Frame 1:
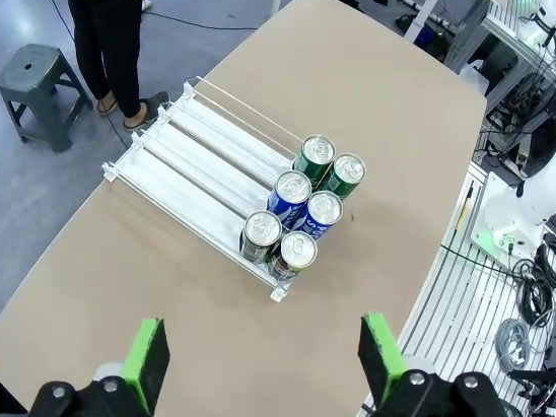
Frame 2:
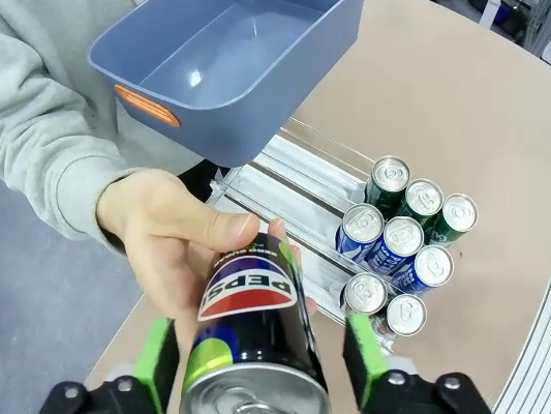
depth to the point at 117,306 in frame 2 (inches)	57.3
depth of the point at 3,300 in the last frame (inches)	58.5
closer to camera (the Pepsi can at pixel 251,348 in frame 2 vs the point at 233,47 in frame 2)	Pepsi can at pixel 251,348 in frame 2
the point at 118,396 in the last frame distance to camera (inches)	3.6
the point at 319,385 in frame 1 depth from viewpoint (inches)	21.8
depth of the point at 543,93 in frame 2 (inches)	26.0
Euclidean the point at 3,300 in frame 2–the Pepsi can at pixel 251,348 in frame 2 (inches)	78.2
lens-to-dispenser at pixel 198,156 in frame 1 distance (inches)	25.6
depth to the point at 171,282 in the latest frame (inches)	8.8
